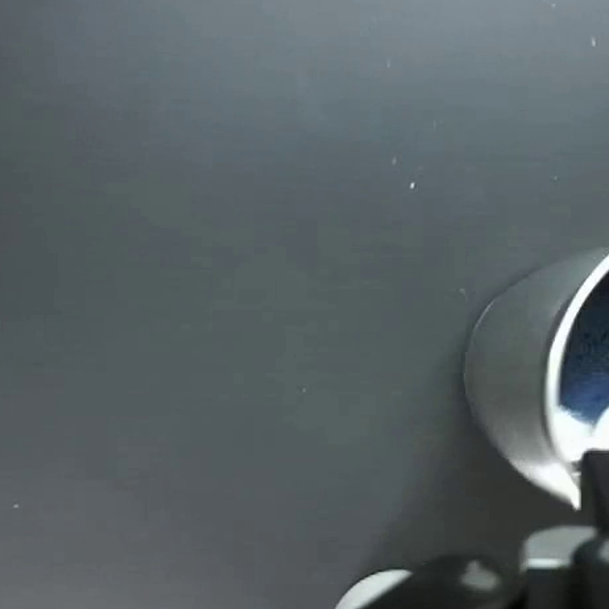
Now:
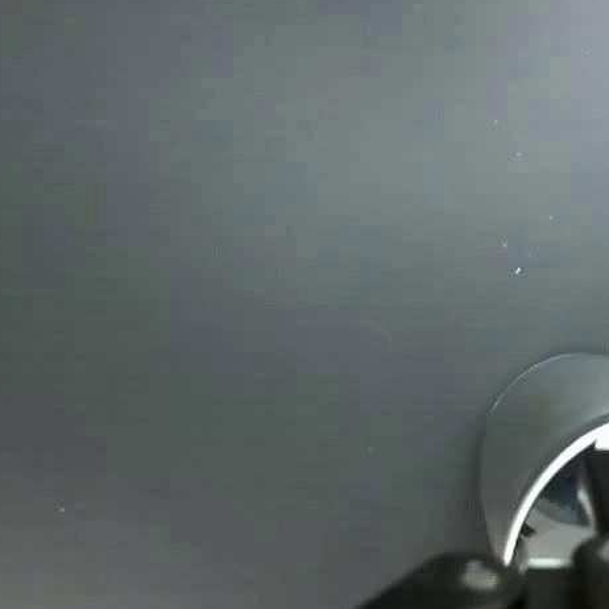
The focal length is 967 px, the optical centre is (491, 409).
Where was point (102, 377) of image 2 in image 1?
[20, 372]
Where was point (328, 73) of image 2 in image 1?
[174, 14]
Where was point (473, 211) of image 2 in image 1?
[355, 133]
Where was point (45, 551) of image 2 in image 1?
[9, 549]
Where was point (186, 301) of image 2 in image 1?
[85, 280]
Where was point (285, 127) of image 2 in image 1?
[142, 81]
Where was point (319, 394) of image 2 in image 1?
[241, 347]
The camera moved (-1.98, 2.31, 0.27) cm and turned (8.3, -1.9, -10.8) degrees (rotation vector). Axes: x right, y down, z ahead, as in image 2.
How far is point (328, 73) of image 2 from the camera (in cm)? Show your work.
In image 1: (174, 14)
Lens distortion: small
With the camera's turn undone = (174, 14) rotated by (-8.3, 1.9, 10.8) degrees = (286, 126)
Disparity in y = 126 - 73 = 53 px
Pixels from centre = 126 - 409 = -283 px
Depth = (focal length * move down - pixels from centre * move ahead) / disparity = (967 * 2.31 - (-283) * 0.27) / 53 = (2233.77 - (-76.41)) / 53 = 2310.18 / 53 = 43.6 cm
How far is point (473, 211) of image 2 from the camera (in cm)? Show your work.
In image 1: (355, 133)
Lens distortion: small
With the camera's turn undone = (355, 133) rotated by (-8.3, 1.9, 10.8) degrees = (430, 263)
Disparity in y = 263 - 211 = 52 px
Pixels from centre = 263 - 409 = -146 px
Depth = (focal length * move down - pixels from centre * move ahead) / disparity = (967 * 2.31 - (-146) * 0.27) / 52 = (2233.77 - (-39.42)) / 52 = 2273.19 / 52 = 43.7 cm
